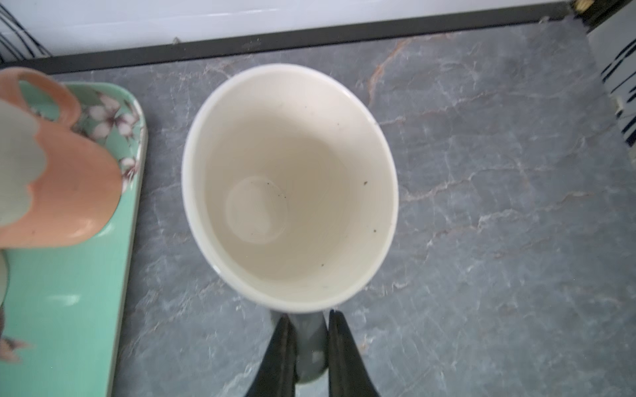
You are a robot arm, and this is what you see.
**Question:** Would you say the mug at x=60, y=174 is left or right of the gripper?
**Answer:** Left

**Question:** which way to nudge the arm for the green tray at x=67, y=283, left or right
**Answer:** Left

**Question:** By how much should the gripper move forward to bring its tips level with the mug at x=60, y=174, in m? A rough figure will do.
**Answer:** 0.07 m

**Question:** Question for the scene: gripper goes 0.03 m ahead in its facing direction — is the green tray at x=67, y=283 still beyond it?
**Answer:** Yes

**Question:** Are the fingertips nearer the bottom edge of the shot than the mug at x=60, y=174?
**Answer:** Yes

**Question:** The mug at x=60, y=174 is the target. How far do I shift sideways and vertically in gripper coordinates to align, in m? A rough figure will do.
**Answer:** Left 0.17 m / up 0.04 m

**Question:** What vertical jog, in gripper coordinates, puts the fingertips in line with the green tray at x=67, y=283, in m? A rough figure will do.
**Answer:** Down 0.05 m

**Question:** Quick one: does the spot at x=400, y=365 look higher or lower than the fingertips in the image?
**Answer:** Lower

